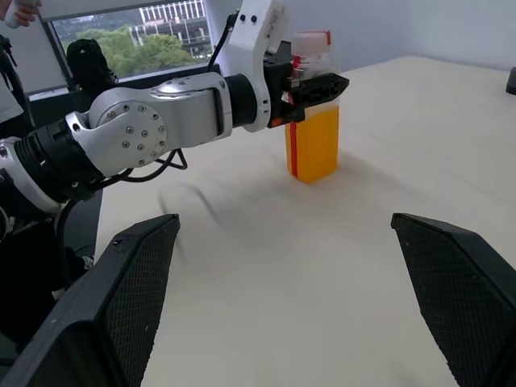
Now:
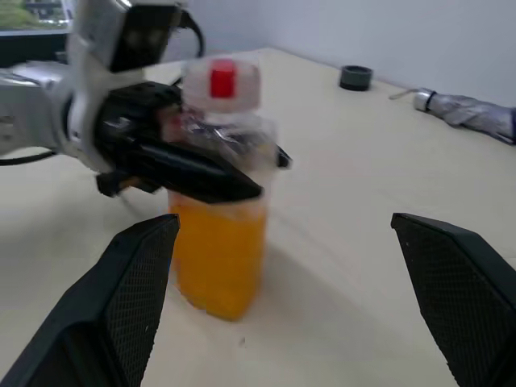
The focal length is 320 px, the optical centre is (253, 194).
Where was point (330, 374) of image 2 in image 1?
out of view
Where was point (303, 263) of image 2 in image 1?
hidden
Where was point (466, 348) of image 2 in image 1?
on the gripper
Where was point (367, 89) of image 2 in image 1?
out of view
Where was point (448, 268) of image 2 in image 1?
on the gripper
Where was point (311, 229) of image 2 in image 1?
hidden
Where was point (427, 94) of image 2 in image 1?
out of view
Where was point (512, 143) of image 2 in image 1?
out of view
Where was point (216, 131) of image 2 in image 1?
moved
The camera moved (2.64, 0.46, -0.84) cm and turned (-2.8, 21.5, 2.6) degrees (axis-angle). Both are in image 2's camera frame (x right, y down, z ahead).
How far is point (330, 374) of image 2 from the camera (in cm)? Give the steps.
Match in image 1: out of view, so can't triangulate
Depth by eye: about 18.3 cm
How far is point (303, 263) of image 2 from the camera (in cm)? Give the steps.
Match in image 1: hidden, so can't triangulate
Depth by eye: about 25.3 cm
